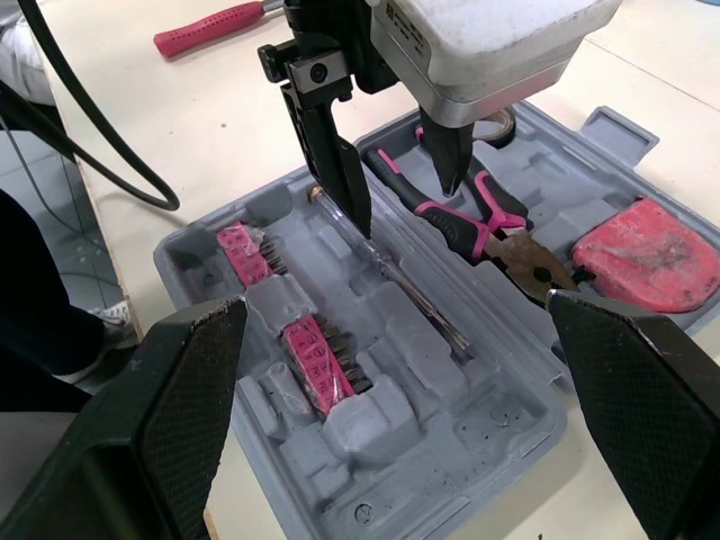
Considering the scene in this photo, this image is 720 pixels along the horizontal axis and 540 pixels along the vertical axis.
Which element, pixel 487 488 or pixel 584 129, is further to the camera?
pixel 584 129

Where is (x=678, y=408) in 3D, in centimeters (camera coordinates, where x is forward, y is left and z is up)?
(6.2, -4.5, -1.9)

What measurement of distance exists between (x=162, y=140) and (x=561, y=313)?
1.079 feet

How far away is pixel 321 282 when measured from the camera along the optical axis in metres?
0.238

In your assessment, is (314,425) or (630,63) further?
(630,63)

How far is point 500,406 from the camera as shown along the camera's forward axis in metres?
0.189

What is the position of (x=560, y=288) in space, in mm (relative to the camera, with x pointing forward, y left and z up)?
(214, -98, -8)

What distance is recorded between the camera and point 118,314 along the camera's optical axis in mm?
971

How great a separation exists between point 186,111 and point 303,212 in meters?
0.167

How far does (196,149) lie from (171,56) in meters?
0.145

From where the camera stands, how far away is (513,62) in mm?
90

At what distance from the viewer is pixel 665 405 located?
2.53 inches

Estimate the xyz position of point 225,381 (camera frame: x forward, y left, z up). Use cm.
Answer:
(8.6, 2.6, -2.1)

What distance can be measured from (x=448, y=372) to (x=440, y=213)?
0.091 meters

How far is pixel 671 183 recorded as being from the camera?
0.256 metres

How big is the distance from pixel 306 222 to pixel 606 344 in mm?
203

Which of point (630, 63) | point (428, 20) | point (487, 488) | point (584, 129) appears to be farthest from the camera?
point (630, 63)

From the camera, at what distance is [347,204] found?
200 millimetres

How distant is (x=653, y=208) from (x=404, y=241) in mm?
132

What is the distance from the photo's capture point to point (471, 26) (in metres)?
0.088

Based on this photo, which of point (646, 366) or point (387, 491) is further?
point (387, 491)

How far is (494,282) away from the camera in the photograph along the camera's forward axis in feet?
0.719

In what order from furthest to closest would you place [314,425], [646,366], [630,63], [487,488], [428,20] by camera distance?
[630,63], [314,425], [487,488], [428,20], [646,366]
